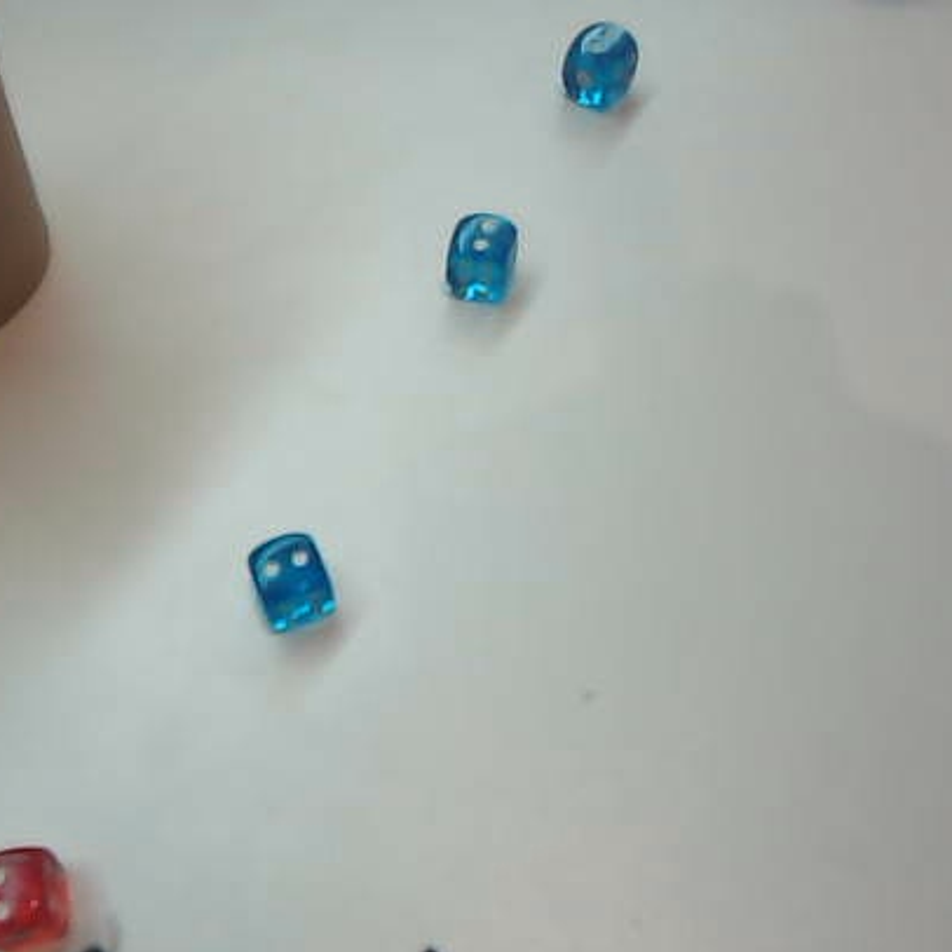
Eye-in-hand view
In a mirrored copy of this image, which would be further right, the blue die at <291, 585> or the small translucent red dice at <17, 903>?
[A] the blue die
[B] the small translucent red dice

[B] the small translucent red dice

With y measured downward from the top of the image, whose center has the lower y number, the small translucent red dice at <17, 903> or the blue die at <291, 585>?
[A] the blue die
[B] the small translucent red dice

[A] the blue die

Suppose the frame were flipped horizontally; would the blue die at <291, 585> then be rightward of the small translucent red dice at <17, 903>?
[A] yes
[B] no

[B] no

